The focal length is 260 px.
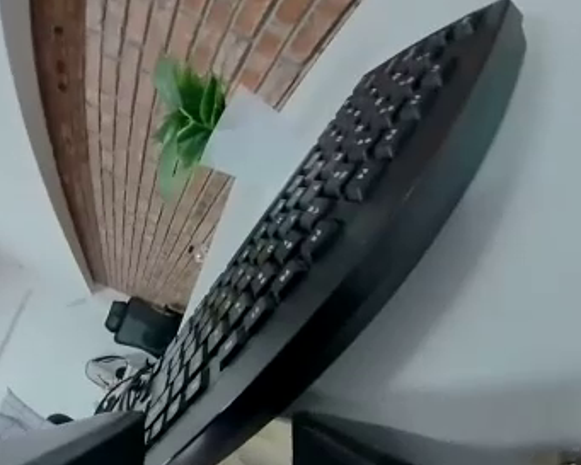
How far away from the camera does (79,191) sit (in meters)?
0.82

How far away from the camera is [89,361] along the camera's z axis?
1793 mm

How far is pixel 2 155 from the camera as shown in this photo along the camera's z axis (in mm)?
510

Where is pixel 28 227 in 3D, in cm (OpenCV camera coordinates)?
(-126.8, -10.3, 86.9)

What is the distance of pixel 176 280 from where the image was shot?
4.614 ft

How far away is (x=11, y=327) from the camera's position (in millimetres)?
1477

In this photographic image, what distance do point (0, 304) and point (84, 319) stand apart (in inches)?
38.59

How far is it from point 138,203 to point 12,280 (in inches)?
98.10

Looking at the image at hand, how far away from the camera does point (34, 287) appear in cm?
179.4

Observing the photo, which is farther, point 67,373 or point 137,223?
point 67,373

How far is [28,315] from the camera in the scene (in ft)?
5.37

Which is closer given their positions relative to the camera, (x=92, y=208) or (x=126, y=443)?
(x=126, y=443)

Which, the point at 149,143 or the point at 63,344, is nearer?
the point at 149,143

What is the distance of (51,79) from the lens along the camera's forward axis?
458 millimetres

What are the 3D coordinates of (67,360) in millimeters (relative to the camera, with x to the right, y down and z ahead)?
(-2199, 1225, 1714)

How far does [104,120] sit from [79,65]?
0.16m

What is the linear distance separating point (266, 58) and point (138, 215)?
0.76 m
